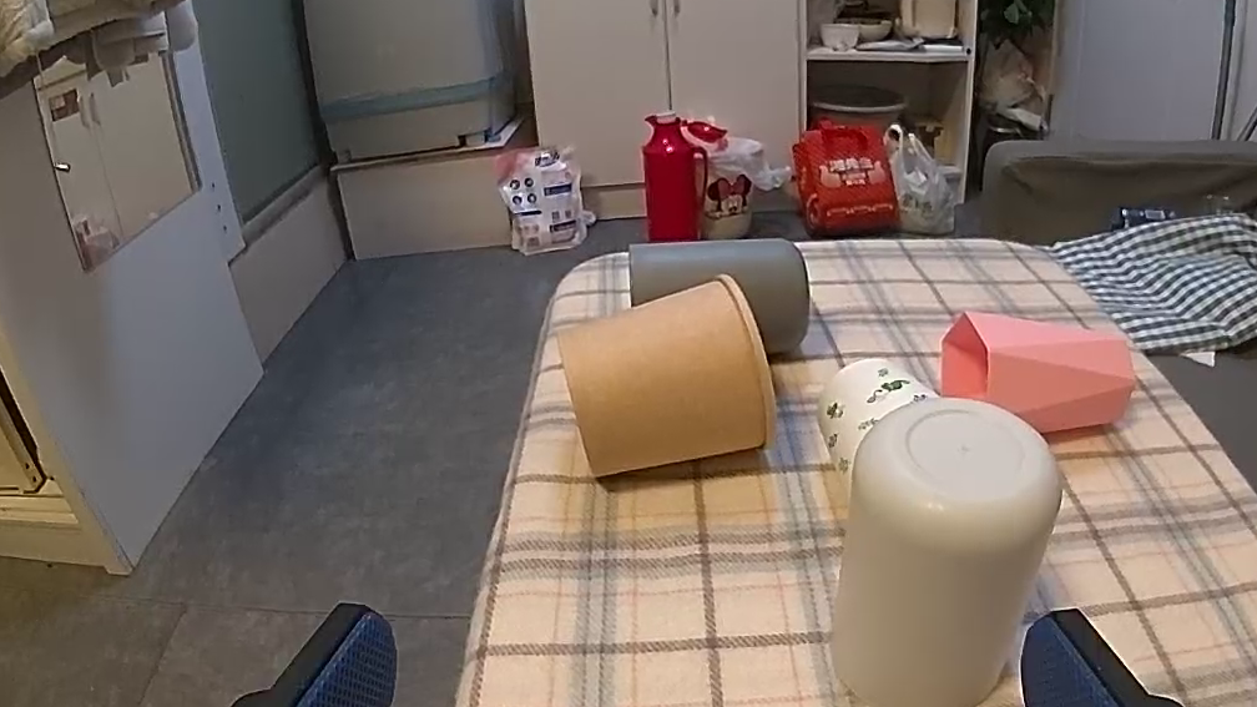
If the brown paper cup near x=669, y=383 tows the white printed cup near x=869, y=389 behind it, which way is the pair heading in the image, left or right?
left

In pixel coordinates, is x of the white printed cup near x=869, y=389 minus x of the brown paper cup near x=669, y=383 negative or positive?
positive

